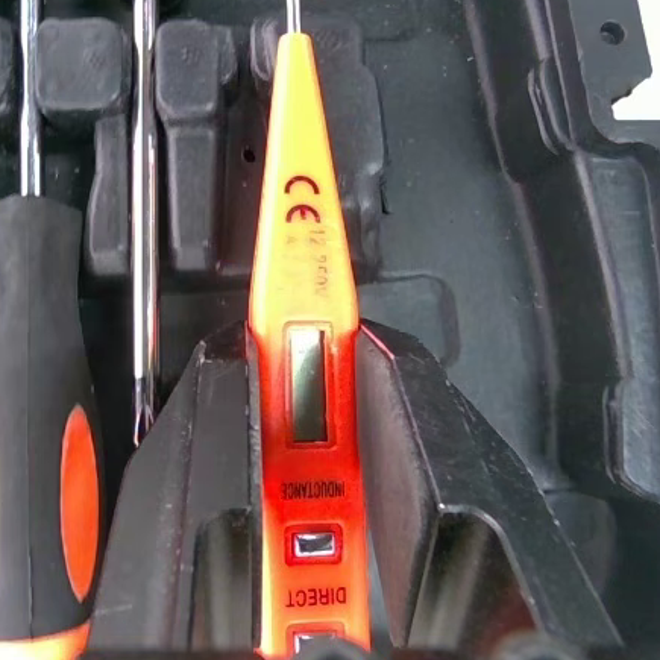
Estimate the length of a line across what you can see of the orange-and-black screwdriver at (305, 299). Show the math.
Actual size: about 1.6 cm
Edge pixels: (251, 302), (357, 298)
Size in the image = sqrt((357 - 251)^2 + (302 - 298)^2) = 106 px
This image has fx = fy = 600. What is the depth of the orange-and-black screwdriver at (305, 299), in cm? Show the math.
Distance from the camera = focal length * actual size / size in the image = 600 * 1.6 / 106 = 9.1 cm
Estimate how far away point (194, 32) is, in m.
0.114
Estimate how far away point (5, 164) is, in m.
0.117
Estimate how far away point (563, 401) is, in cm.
11.8
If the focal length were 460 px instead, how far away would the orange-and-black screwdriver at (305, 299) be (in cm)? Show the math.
Distance from the camera = focal length * actual size / size in the image = 460 * 1.6 / 106 = 6.9 cm
